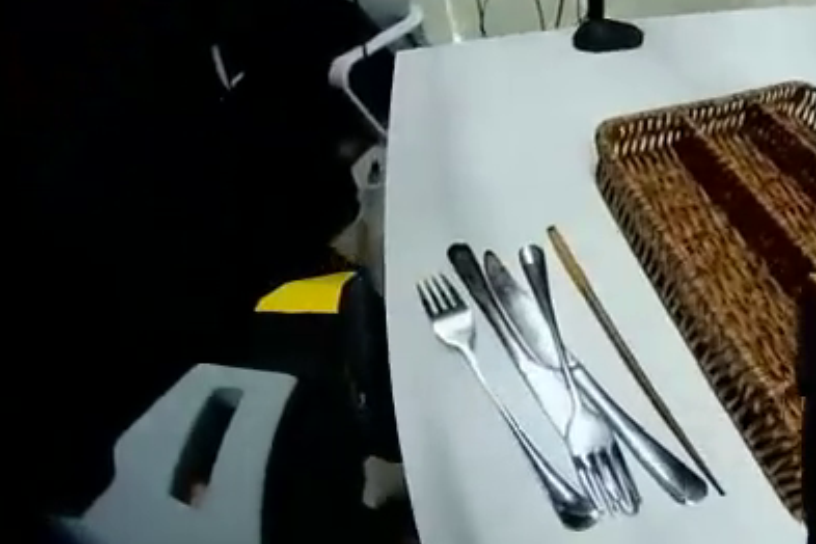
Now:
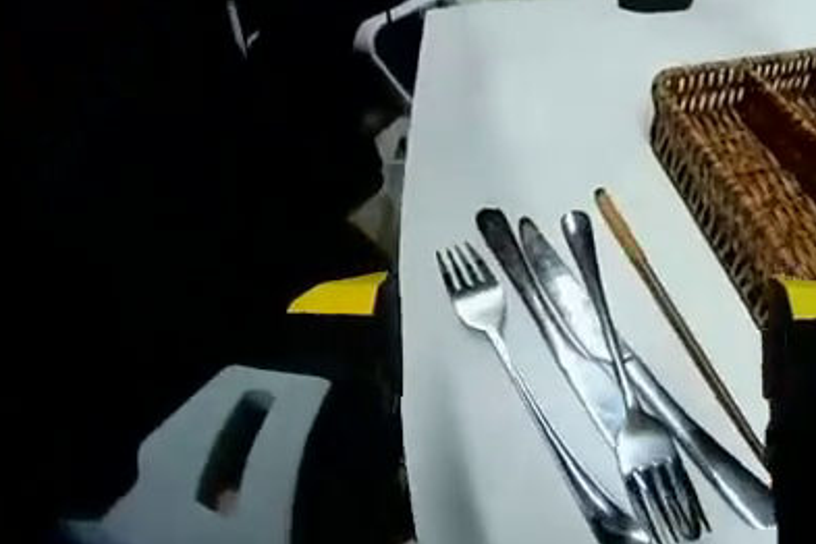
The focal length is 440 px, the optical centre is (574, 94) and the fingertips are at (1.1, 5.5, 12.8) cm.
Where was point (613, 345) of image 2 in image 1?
[562, 357]
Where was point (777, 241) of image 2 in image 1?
[695, 271]
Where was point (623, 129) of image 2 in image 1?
[572, 170]
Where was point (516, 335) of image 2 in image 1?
[484, 349]
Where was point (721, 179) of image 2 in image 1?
[649, 220]
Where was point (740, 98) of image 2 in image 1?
[677, 140]
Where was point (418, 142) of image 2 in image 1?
[394, 182]
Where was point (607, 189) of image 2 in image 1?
[557, 227]
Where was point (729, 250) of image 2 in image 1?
[660, 276]
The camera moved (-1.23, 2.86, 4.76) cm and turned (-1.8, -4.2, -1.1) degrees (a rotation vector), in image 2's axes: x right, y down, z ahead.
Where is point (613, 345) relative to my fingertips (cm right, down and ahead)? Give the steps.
In image 1: (562, 357)
Lens distortion: too large to triangulate
Estimated depth: about 18.8 cm
Right of the camera: about 1.9 cm
Down from the camera: about 12.2 cm
Offset = (right, down, depth) - fingertips = (1.9, 12.2, 18.8) - (1.1, 5.5, 12.8) = (0.8, 6.7, 6.0) cm
Between the fingers? no
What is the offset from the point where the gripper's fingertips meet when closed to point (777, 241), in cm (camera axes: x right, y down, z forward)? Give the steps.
In image 1: (695, 271)
Lens distortion: too large to triangulate
Estimated depth: about 18.4 cm
Right of the camera: about 9.6 cm
Down from the camera: about 7.0 cm
Offset = (right, down, depth) - fingertips = (9.6, 7.0, 18.4) - (1.1, 5.5, 12.8) = (8.5, 1.5, 5.6) cm
Between the fingers? no
